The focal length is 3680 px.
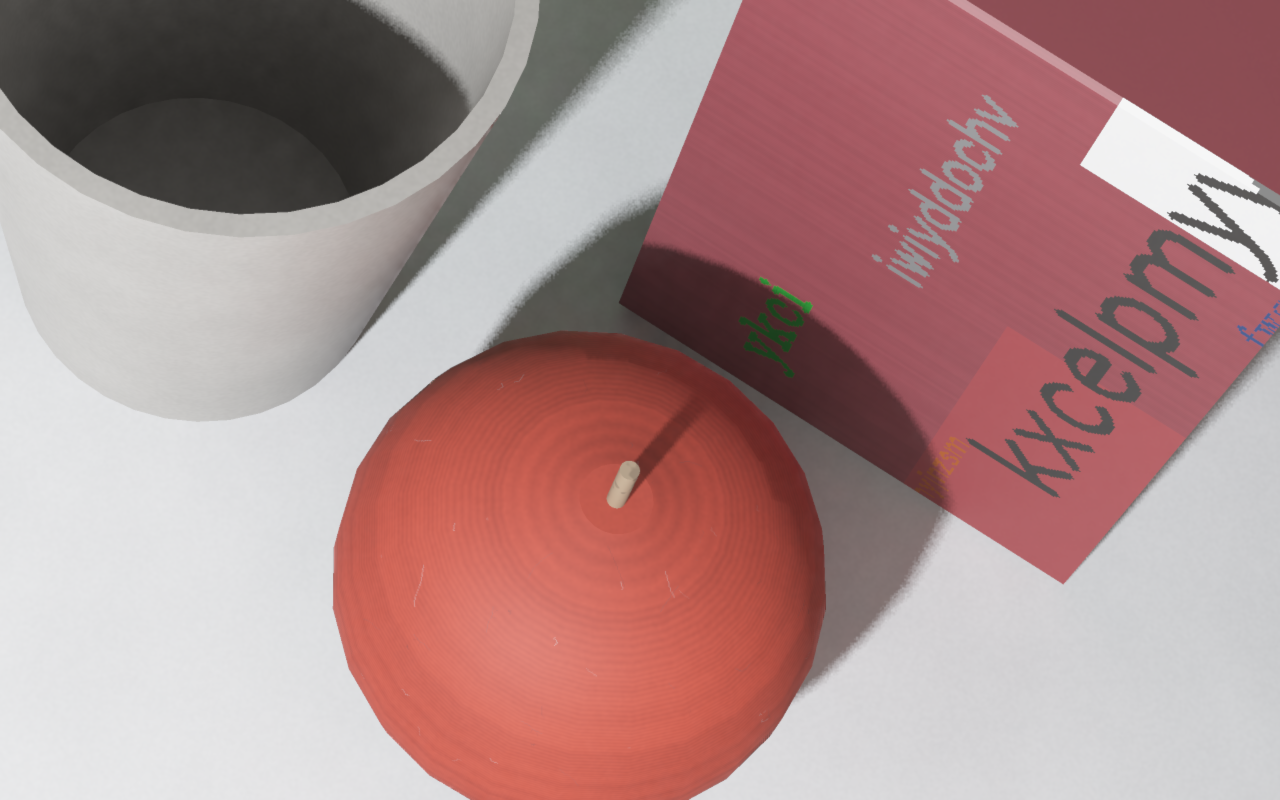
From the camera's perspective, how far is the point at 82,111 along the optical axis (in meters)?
0.52

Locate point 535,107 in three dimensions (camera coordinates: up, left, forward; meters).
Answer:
(0.044, 0.016, 0.548)

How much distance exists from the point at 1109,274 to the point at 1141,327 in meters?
0.01

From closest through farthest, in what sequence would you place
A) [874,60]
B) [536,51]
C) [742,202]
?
[874,60]
[742,202]
[536,51]

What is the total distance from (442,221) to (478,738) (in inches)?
3.96

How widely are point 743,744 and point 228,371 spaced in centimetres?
8.6

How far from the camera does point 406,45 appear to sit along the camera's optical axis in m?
0.50

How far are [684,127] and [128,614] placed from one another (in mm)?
113

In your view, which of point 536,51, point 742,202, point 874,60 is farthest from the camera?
point 536,51

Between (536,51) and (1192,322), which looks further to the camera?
(536,51)

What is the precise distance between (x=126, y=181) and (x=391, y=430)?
7.3 centimetres

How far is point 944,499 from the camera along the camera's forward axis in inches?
20.93

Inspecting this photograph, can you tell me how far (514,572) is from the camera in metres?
0.46

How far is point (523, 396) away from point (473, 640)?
3.2 cm

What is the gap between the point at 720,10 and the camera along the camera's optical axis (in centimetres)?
56.0

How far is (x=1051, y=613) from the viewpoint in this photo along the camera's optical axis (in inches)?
20.94

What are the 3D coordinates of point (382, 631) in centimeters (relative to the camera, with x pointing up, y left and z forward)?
(-2.9, 3.3, 46.9)

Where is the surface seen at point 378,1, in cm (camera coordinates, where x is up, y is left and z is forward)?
(5.4, 3.6, 50.0)

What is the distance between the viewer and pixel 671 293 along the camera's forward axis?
0.53 metres

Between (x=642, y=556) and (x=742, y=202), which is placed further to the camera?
(x=742, y=202)

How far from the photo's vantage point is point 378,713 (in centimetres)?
48.0

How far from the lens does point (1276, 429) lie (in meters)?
0.55
